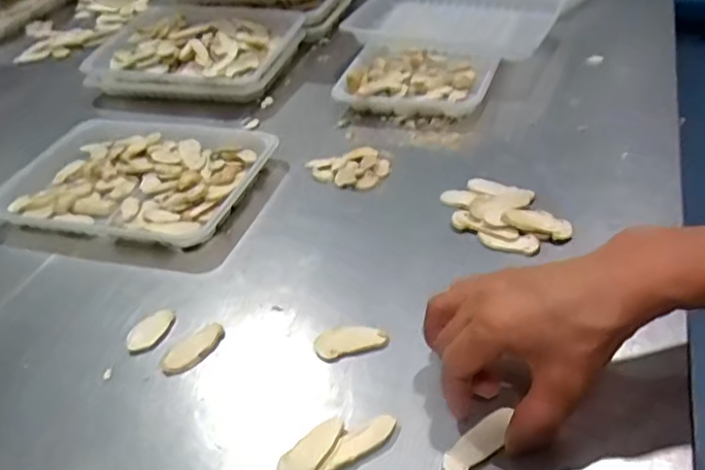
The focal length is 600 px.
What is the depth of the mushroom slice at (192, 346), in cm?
42.2
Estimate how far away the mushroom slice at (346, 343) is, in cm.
41.2
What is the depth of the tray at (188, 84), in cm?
73.8
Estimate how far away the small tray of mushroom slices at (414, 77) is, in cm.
65.6
